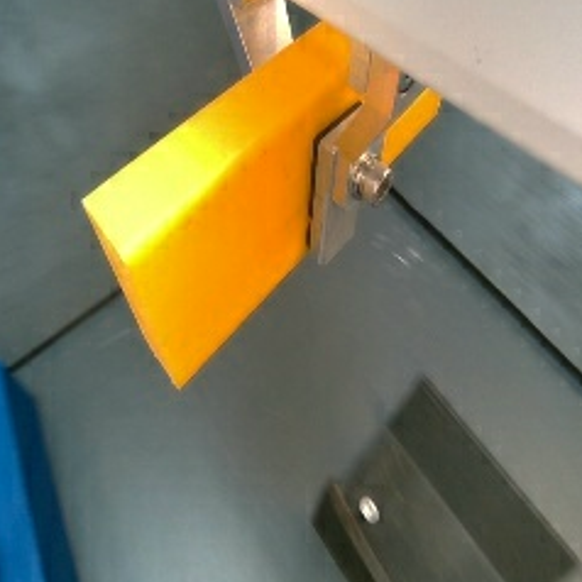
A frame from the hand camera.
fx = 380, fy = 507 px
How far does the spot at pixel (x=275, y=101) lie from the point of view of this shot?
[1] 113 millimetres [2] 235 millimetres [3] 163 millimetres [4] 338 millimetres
1
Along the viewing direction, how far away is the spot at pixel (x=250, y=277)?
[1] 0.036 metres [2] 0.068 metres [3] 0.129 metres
3
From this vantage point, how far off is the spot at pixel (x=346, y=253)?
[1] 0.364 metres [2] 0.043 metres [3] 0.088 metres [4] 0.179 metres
1
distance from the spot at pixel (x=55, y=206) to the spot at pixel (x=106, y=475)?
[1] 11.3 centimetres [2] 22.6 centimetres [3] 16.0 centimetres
3
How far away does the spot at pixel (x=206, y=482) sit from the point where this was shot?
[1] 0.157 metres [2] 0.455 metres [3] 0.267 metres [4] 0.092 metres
3
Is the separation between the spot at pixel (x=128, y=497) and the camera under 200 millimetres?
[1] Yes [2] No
2
